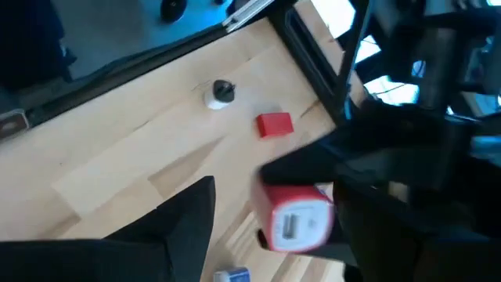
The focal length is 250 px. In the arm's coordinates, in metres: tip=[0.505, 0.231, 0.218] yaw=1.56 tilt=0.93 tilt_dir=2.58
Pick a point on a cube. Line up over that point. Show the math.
Cube: at (297, 219)
Spot straight below the gripper: (279, 184)
Gap right in the image ≈ 0.008 m
Gap up in the image ≈ -0.015 m
Image right, in the arm's axes = (cos(yaw), sin(yaw)) = (cos(1.56), sin(1.56)) = (0.011, 1.000)
Image up, in the arm's axes = (-sin(yaw), cos(yaw)) = (-1.000, 0.011)
Move = gap right × image right + gap up × image up = 0.008 × (0.011, 1.000) + (-0.015) × (-1.000, 0.011) = (0.015, 0.008) m
Goal = tip + move = (0.505, 0.231) + (0.015, 0.008) = (0.520, 0.239) m
Length of the move = √(0.015² + 0.008²) = 0.017 m
Lined up before the move (within 0.02 m)? 0.017 < 0.02, so yes
